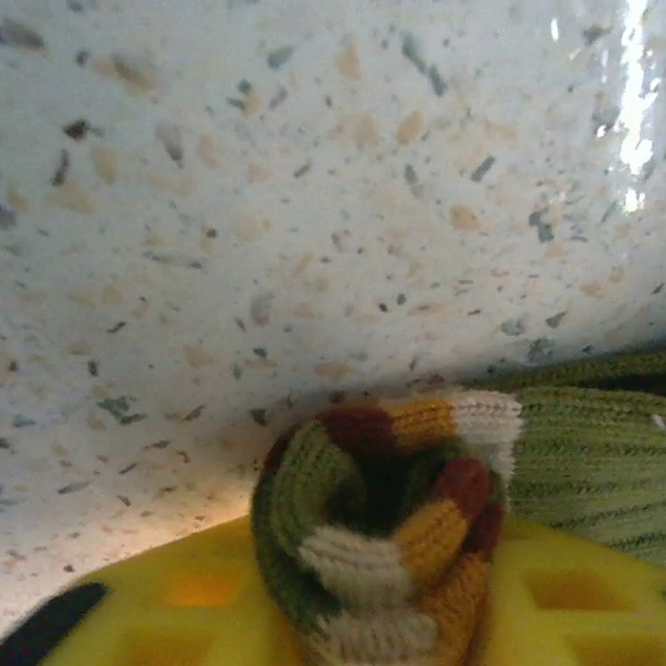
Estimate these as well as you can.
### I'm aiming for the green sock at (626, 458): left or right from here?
right

